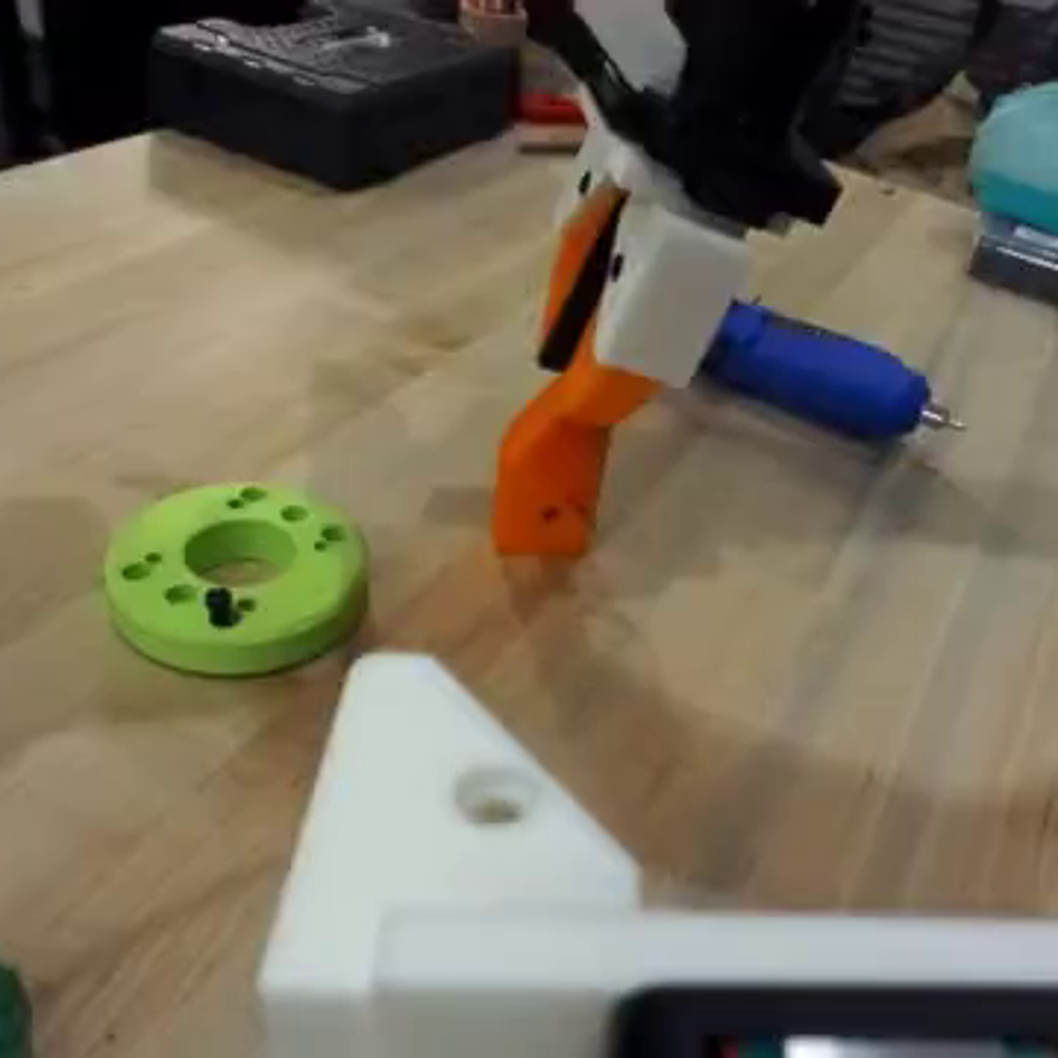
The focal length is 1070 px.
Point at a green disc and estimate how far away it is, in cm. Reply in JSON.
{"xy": [268, 592], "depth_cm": 37.0}
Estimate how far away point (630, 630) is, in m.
0.42
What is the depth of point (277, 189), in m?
0.69
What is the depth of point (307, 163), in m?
0.70
